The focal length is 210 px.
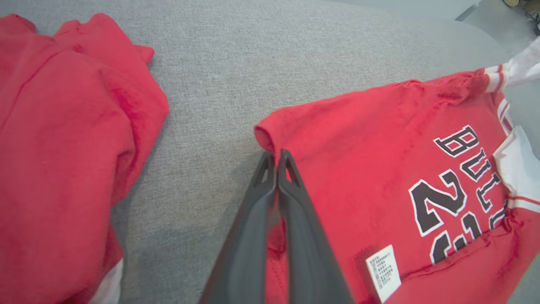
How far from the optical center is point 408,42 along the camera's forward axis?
277mm

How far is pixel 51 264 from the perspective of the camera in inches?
2.89

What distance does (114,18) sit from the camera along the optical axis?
0.165 m

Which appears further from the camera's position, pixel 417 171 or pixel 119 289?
pixel 417 171

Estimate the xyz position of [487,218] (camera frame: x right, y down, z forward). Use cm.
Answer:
(21.6, 7.2, 19.5)

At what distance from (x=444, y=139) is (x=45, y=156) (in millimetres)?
312

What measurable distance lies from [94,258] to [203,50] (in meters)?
0.161

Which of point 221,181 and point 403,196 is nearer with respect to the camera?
point 221,181

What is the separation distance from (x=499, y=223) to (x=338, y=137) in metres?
0.205

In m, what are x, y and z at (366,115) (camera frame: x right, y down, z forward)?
(0.084, -0.028, 0.180)

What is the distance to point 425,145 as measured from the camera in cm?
20.2

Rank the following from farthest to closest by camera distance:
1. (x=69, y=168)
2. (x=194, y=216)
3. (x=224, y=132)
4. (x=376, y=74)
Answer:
(x=376, y=74) → (x=224, y=132) → (x=194, y=216) → (x=69, y=168)

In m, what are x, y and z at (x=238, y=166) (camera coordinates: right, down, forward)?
(-0.023, 0.014, 0.148)

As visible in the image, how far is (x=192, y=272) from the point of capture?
120 mm

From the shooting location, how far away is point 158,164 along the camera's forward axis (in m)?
0.133

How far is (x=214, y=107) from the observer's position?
158 millimetres

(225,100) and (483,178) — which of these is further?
(483,178)

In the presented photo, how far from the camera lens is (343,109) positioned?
167mm

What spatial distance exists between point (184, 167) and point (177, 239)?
0.044 meters

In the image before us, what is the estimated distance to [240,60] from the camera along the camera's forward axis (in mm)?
183

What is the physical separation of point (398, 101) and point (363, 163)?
0.279ft

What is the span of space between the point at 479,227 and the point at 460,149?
80 mm

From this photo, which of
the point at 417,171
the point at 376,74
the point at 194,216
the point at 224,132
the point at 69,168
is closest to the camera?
the point at 69,168
